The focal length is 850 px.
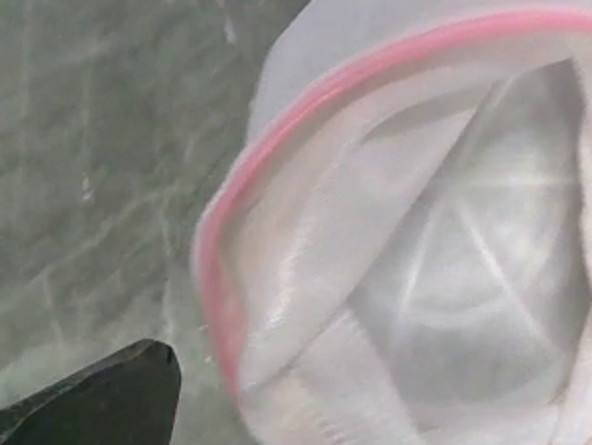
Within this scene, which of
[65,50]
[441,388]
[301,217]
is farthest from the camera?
[441,388]

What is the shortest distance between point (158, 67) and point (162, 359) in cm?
11.3

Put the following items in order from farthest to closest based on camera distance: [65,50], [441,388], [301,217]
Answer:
[441,388]
[65,50]
[301,217]

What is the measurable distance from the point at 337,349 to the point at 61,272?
7.9 centimetres

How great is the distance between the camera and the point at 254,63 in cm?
24.9

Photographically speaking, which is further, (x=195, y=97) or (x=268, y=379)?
(x=195, y=97)

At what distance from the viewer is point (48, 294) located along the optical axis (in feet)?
0.768

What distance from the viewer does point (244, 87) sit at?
24.8cm

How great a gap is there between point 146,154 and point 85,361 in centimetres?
5.8

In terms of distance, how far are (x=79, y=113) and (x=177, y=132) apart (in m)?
0.025

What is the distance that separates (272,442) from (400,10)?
109mm

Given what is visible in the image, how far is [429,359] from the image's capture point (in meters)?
0.270

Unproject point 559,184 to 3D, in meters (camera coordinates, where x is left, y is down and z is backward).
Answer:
(-0.091, -0.013, -0.283)

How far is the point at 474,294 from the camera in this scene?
0.893 ft

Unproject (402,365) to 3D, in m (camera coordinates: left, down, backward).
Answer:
(-0.034, 0.045, -0.267)

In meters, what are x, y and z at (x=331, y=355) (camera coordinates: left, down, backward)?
(-0.009, 0.032, -0.202)

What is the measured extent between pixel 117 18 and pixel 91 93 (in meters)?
0.021

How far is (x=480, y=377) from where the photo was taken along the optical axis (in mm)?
275

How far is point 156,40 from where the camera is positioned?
24.0cm

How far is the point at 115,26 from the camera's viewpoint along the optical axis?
0.237 metres

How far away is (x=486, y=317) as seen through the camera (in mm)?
274

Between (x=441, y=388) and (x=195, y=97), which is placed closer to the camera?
(x=195, y=97)

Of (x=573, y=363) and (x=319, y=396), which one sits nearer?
(x=319, y=396)
